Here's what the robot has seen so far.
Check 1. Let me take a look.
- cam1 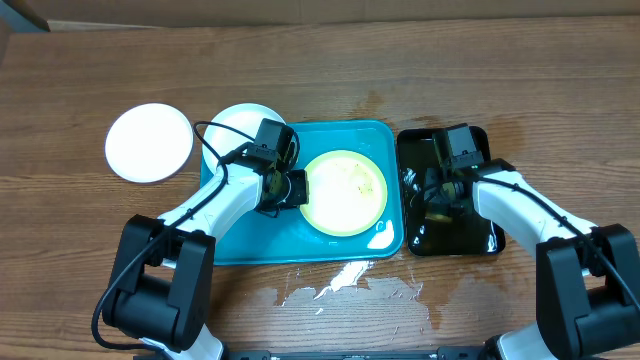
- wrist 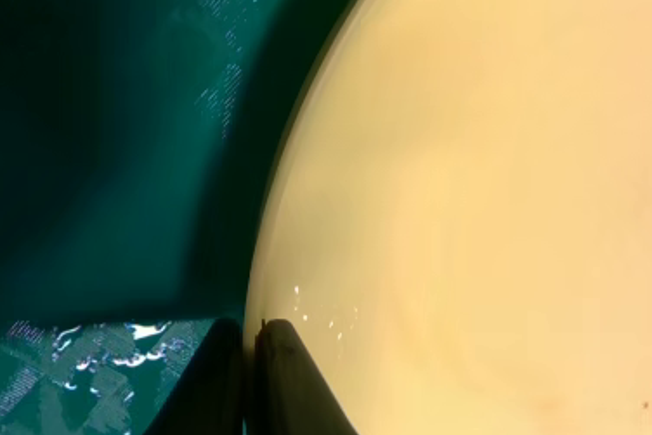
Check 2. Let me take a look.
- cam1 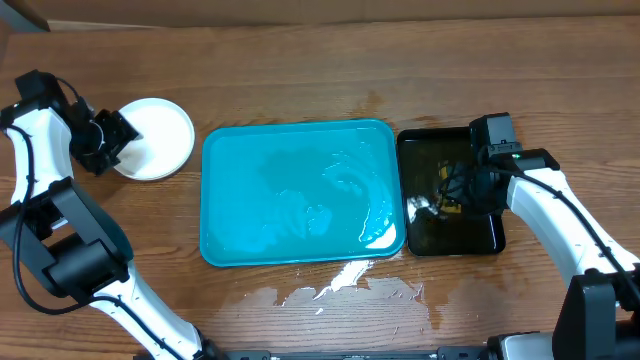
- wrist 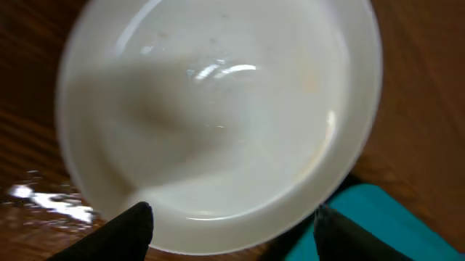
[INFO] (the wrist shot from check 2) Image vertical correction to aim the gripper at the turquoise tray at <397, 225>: Down.
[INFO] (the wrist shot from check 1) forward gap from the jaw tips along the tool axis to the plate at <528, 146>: 3 centimeters.
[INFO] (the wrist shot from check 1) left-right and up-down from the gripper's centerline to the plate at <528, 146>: 6 centimeters to the right, 2 centimeters up.
